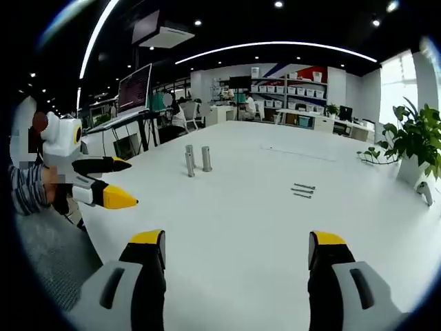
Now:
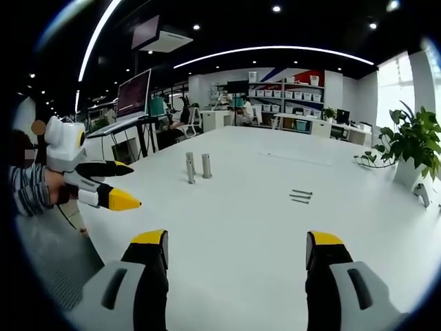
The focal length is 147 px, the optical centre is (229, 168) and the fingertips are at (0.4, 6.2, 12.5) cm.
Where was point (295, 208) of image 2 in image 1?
[296, 203]
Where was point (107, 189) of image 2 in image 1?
[101, 186]
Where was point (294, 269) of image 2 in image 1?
[296, 266]
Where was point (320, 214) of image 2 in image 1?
[323, 210]
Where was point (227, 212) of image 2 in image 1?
[227, 206]
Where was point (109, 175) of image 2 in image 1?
[106, 171]
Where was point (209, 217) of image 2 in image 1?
[208, 211]
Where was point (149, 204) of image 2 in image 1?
[147, 200]
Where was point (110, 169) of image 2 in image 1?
[107, 165]
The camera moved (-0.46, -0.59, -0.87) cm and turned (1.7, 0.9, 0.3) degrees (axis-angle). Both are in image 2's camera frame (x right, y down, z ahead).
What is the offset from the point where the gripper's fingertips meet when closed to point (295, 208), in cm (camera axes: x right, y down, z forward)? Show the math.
Same point in image 1: (296, 203)
Lens distortion: small
Corrected for the turn = (296, 203) rotated by (-1.7, -0.9, -0.3) degrees = (294, 207)
Parallax in x = 294 - 295 = -1 px, too small to triangulate
Depth: about 26.7 cm
Right of the camera: about 13.3 cm
Down from the camera: about 8.0 cm
From the fingertips = (right, down, depth) - fingertips = (13.3, 8.0, 26.7) - (0.4, 6.2, 12.5) = (12.9, 1.8, 14.2) cm
Between the fingers? no
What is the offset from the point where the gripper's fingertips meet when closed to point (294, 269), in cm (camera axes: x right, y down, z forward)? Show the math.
Same point in image 1: (296, 266)
Lens distortion: too large to triangulate
Depth: about 14.9 cm
Right of the camera: about 8.9 cm
Down from the camera: about 13.7 cm
From the fingertips = (right, down, depth) - fingertips = (8.9, 13.7, 14.9) - (0.4, 6.2, 12.5) = (8.5, 7.5, 2.4) cm
Between the fingers? no
